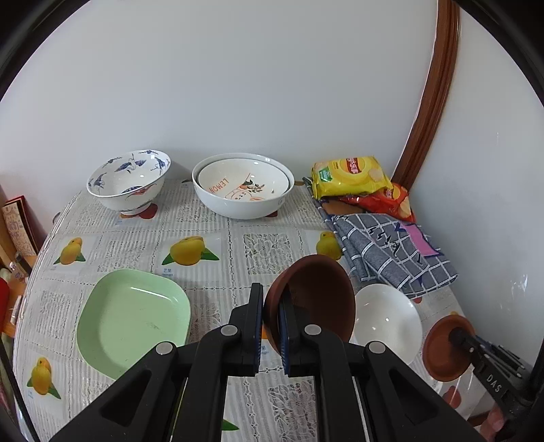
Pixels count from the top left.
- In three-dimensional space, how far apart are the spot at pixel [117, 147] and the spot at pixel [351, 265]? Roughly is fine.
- 56 centimetres or so.
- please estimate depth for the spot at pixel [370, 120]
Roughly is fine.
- Depth: 46 centimetres.
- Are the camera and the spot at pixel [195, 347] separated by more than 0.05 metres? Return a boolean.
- true
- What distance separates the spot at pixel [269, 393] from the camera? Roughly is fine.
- Roughly 19 centimetres from the viewpoint.
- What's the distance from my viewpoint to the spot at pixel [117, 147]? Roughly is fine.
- Close to 36 centimetres.
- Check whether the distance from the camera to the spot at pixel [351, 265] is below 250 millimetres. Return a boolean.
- false
